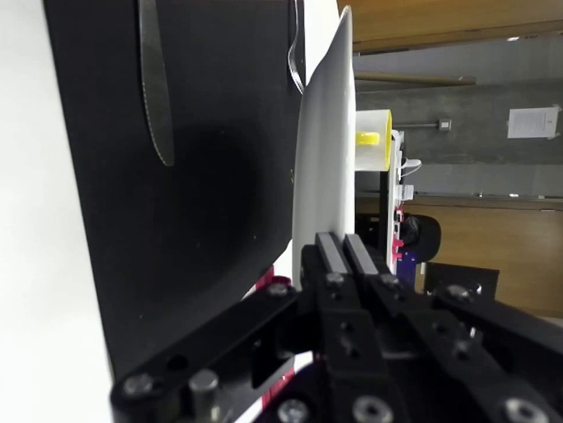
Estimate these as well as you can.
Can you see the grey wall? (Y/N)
Y
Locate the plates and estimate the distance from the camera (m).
(x=321, y=158), 0.199 meters
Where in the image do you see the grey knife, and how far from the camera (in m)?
(x=157, y=100), 0.217 meters
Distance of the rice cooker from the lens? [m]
The camera can't see the rice cooker from here.
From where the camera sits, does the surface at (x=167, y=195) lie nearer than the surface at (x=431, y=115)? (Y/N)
Y
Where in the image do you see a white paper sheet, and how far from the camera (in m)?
(x=532, y=122), 3.938 meters
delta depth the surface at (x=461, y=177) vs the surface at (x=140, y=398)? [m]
4.109 meters more distance.
